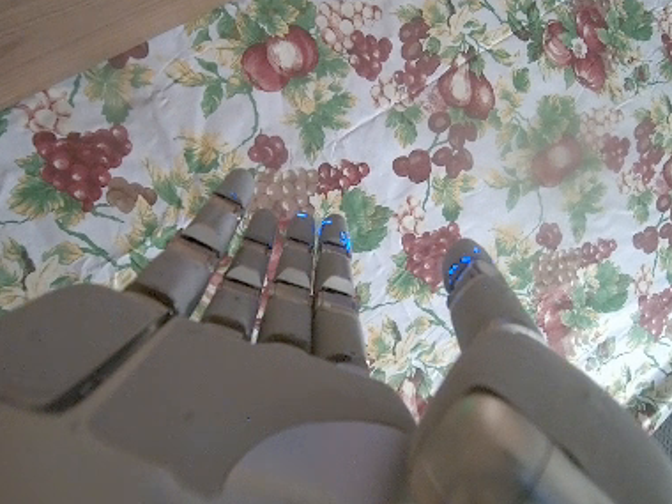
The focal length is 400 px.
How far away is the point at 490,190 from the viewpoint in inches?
21.83

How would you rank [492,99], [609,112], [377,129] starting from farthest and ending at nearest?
[609,112] > [492,99] > [377,129]

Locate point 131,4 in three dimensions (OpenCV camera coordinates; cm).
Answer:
(-18.6, -20.9, 36.3)

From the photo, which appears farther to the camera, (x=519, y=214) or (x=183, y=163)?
(x=519, y=214)

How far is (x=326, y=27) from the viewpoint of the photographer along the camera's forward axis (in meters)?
0.492

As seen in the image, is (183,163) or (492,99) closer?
(183,163)

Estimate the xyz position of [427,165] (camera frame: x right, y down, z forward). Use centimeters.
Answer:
(12.3, -10.8, 52.9)

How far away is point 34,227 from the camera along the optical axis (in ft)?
1.344

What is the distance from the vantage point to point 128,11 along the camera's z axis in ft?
1.213

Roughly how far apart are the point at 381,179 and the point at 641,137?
0.461 m

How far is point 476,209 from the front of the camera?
0.549 m

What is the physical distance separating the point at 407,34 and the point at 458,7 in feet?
0.297

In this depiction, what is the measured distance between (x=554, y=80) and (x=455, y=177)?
0.223 metres

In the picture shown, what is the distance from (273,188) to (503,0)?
1.386ft

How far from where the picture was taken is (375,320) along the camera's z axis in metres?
0.513

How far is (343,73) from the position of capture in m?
0.498

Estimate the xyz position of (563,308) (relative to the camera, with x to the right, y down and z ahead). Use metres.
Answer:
(0.342, 0.078, 0.590)

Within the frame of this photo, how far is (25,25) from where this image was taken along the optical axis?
0.314 metres

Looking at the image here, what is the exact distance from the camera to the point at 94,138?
42.3 centimetres

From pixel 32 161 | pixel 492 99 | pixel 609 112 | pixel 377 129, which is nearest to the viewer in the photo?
pixel 32 161

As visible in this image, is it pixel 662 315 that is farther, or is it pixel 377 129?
pixel 662 315

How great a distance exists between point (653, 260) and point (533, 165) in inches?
10.74

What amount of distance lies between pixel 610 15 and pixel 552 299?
0.438 meters
